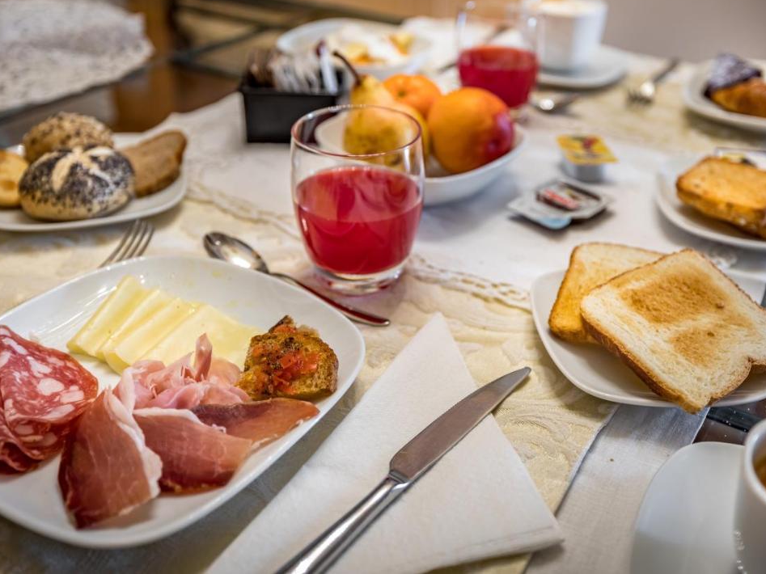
[request] What's the distance to the fruit bowl seen at 435,175 from the camera position? Report lengths in millimeters. A rough figure will do. Use a full sentence.
[reply] The camera is separated from the fruit bowl seen at 435,175 by 947 mm.
[request] What's the camera's distance to the plate of toast seen at 659,330? Report lengths in millimeters. A rough figure will do. Use a full sentence.
[reply] The plate of toast seen at 659,330 has a depth from the camera of 707 mm.
[request] The plate of bread rolls seen at 74,176 is how far from the camera? Report lengths in millimeters. A rough figure will do. Use a full sentence.
[reply] The depth of the plate of bread rolls seen at 74,176 is 842 mm.
[request] Is the white napkin seen at 433,507 or the small white plate seen at 611,367 the nearer one? Use a full sentence.
[reply] Checking the white napkin seen at 433,507 against the small white plate seen at 611,367, the one with less depth is the white napkin.
